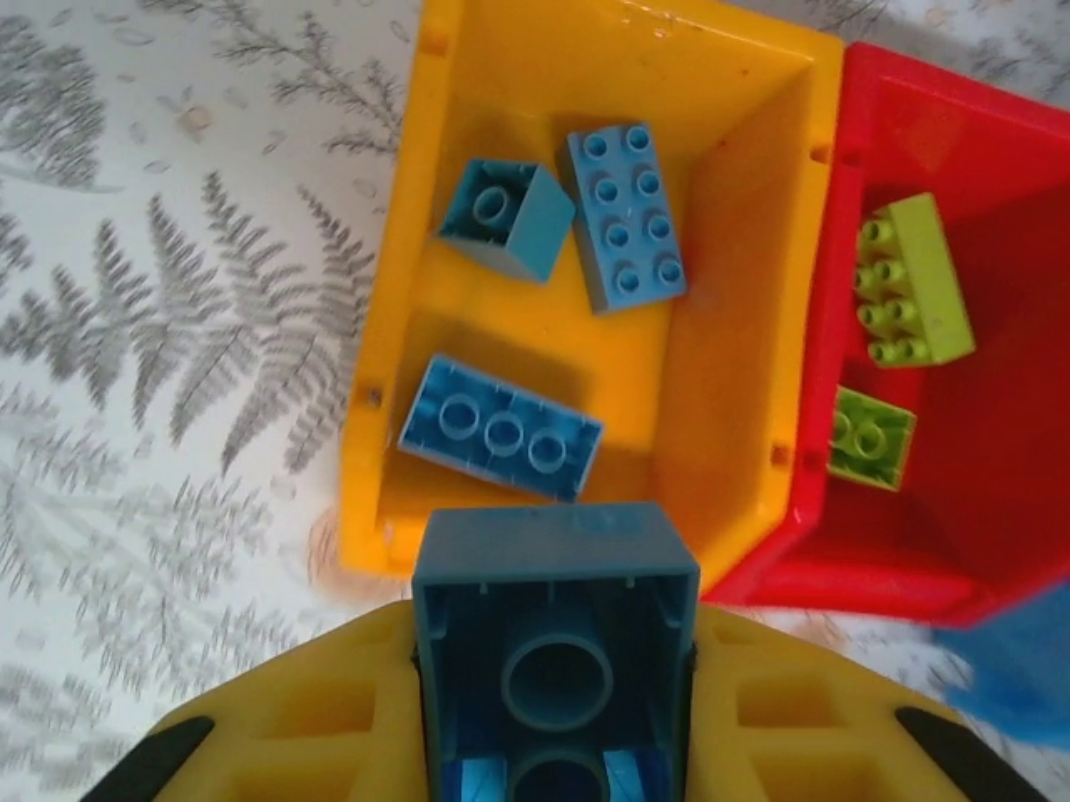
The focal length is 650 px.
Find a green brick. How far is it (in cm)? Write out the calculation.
Location: (912, 309)
Opposite edges: (883, 208), (926, 364)
Apparent span = sqrt((926 - 883)^2 + (364 - 208)^2) = 162 px
Physical span: about 6.3 cm
Distance from the camera = focal length * physical span / apparent span = 650 * 6.3 / 162 = 25.3 cm
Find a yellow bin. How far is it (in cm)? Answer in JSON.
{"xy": [689, 380], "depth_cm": 22.9}
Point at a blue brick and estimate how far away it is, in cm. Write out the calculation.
Location: (477, 425)
Opposite edges: (415, 400), (591, 464)
Apparent span = sqrt((591 - 415)^2 + (464 - 400)^2) = 187 px
Physical span: about 6.3 cm
Distance from the camera = focal length * physical span / apparent span = 650 * 6.3 / 187 = 21.9 cm
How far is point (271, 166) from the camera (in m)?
0.225
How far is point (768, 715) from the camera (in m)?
0.061
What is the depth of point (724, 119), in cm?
22.0
